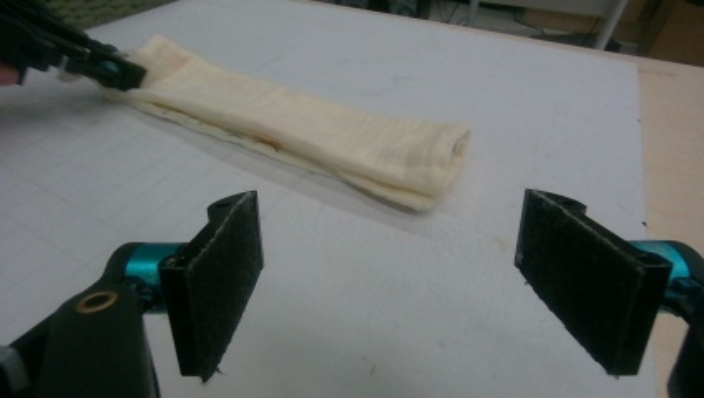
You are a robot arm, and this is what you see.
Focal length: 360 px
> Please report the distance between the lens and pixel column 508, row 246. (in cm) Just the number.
19.5
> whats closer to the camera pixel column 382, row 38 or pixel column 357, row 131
pixel column 357, row 131
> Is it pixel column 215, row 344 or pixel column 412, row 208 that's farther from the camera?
pixel column 412, row 208
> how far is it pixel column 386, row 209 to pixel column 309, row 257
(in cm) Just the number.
5.5
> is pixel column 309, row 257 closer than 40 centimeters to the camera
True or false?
true
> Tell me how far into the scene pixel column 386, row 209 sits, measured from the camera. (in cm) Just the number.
21.5
